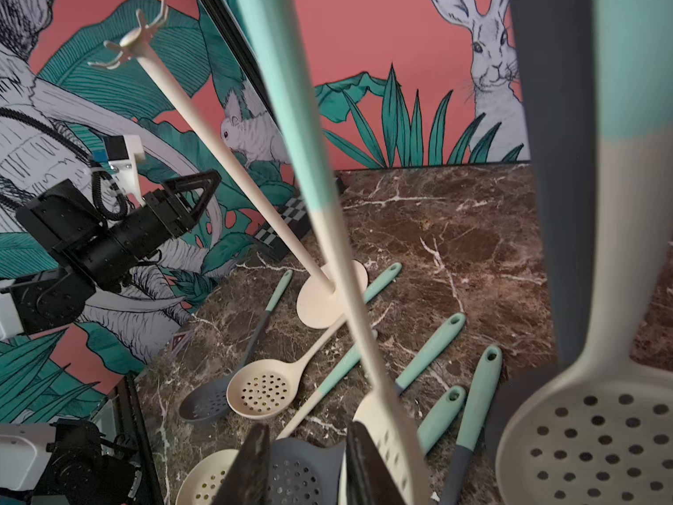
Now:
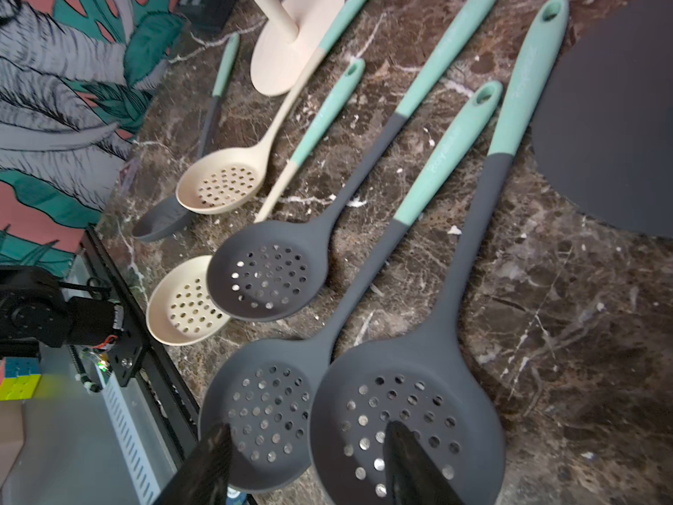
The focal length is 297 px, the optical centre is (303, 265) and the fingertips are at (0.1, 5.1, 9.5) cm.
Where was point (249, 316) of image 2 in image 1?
out of view
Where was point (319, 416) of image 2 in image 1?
out of view
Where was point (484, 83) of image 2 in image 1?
[454, 383]
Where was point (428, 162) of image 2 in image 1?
[418, 430]
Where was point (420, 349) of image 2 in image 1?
out of view
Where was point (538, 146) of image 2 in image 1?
[489, 447]
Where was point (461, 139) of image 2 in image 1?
[440, 421]
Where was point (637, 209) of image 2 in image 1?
out of view
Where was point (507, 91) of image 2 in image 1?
[467, 398]
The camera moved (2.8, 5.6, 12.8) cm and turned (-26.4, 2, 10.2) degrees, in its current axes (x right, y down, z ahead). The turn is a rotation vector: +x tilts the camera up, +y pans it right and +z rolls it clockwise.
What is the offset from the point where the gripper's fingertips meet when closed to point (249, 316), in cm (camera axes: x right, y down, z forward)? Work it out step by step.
Match in image 1: out of view, so can't triangulate
Estimated depth ≈ 22.3 cm
Right of the camera ≈ -4.1 cm
Down from the camera ≈ 3.6 cm
From the fingertips = (right, down, depth) - fingertips = (-4.1, 3.6, 22.3) - (0.1, 5.1, 9.5) = (-4.2, -1.5, 12.8) cm
If I closed now, would that point be between the fingertips? no
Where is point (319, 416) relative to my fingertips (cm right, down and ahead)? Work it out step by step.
Match in image 1: out of view, so can't triangulate
Estimated depth ≈ 18.5 cm
Right of the camera ≈ 1.0 cm
Down from the camera ≈ 8.8 cm
From the fingertips = (right, down, depth) - fingertips = (1.0, 8.8, 18.5) - (0.1, 5.1, 9.5) = (0.9, 3.7, 9.0) cm
If I closed now, would that point be between the fingertips? no
